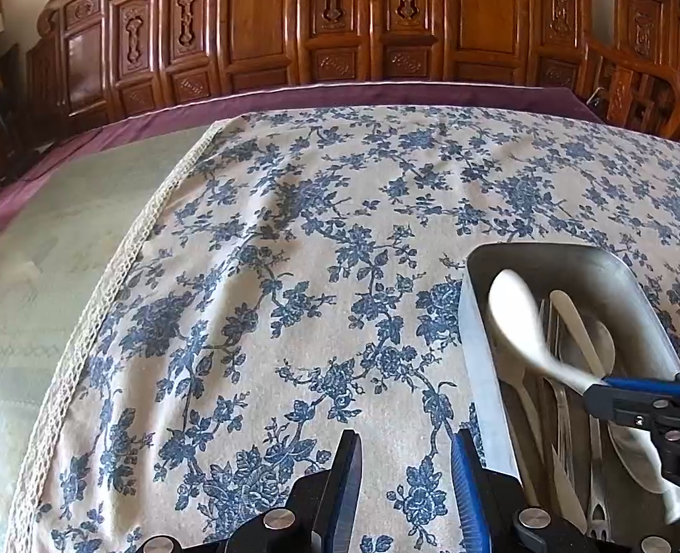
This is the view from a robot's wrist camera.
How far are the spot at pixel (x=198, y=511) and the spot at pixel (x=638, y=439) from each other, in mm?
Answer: 261 mm
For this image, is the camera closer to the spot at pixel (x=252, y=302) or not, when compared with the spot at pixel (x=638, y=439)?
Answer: nope
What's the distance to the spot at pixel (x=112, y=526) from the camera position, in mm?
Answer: 186 mm
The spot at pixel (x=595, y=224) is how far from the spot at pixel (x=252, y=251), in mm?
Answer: 334 mm
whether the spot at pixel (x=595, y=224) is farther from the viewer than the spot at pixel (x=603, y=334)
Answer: yep
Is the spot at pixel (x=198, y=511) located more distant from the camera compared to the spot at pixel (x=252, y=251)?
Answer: nope
